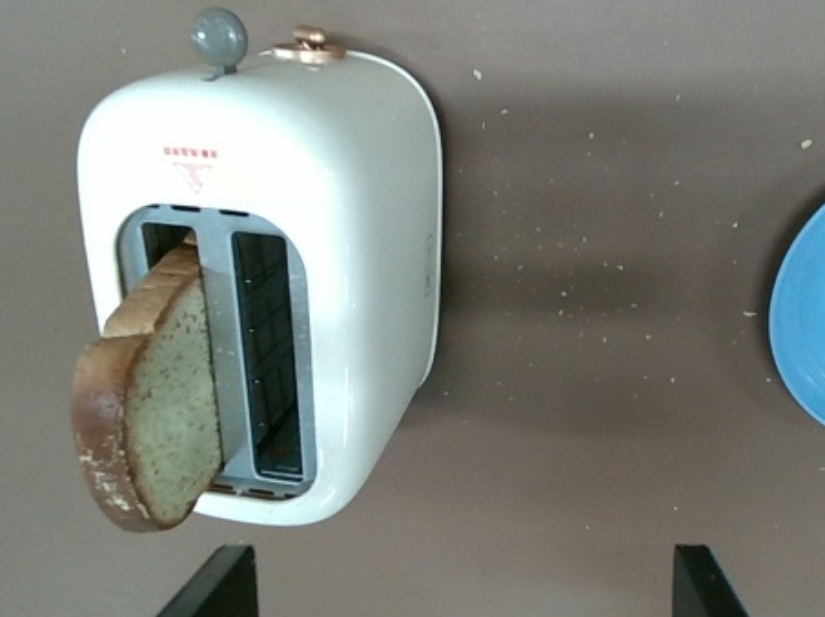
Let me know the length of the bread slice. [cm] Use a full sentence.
The actual length of the bread slice is close to 9.8 centimeters.
